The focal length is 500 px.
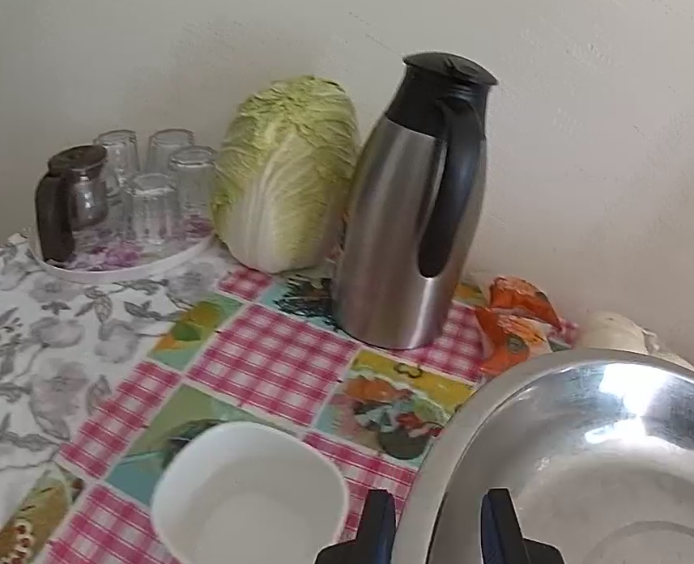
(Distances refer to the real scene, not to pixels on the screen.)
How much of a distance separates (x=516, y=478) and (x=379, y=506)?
6.0 centimetres

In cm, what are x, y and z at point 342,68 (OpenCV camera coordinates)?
(-1.3, -26.2, 57.0)

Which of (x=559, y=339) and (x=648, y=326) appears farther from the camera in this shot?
(x=648, y=326)

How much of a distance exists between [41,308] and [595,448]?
1.729 feet

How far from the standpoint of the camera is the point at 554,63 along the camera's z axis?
47.8 cm

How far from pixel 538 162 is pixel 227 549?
50.4 centimetres

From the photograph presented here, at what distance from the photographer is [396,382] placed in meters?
0.447

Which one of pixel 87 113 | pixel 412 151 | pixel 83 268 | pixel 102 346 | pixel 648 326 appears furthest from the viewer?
pixel 87 113

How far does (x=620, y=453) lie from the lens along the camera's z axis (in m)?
0.159

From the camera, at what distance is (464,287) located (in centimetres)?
60.2

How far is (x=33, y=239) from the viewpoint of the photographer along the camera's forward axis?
1.880 feet

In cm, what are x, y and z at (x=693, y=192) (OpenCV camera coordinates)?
(39.3, -12.5, 47.3)

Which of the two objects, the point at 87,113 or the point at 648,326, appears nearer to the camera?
the point at 648,326

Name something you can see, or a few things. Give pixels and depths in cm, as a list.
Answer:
- plain off-white wall (517, 23): 47.4 cm
- checked tablecloth (128, 436): 35.8 cm

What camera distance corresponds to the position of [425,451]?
382 mm

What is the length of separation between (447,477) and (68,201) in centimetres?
55.3

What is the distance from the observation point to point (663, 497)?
0.149 m

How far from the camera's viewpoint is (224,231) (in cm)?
52.9
